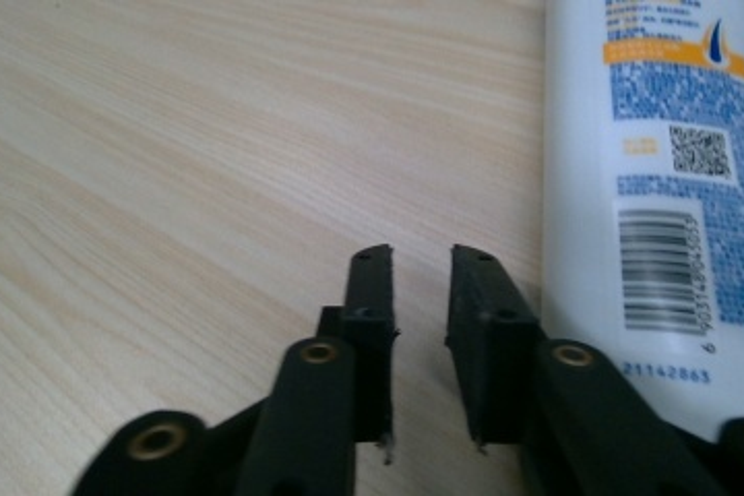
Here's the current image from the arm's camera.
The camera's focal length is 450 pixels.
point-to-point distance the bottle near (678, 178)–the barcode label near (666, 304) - 28mm
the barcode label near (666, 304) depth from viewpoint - 91mm
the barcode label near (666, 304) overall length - 25mm
